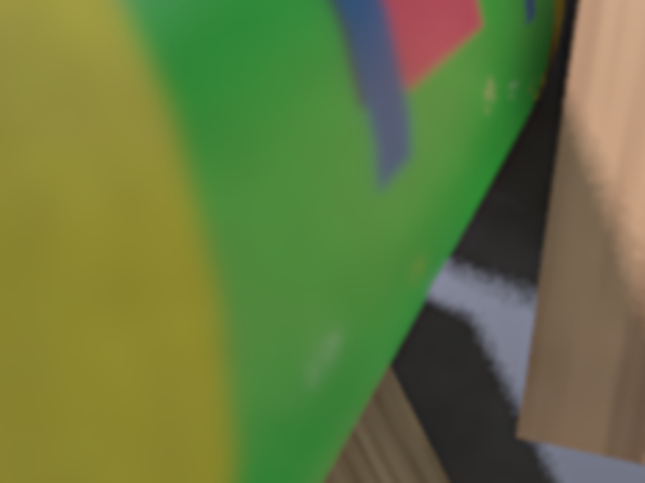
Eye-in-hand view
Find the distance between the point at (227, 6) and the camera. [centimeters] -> 3.8 cm
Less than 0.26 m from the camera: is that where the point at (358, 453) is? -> yes
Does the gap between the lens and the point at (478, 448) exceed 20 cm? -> no
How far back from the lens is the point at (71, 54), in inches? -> 1.1 in
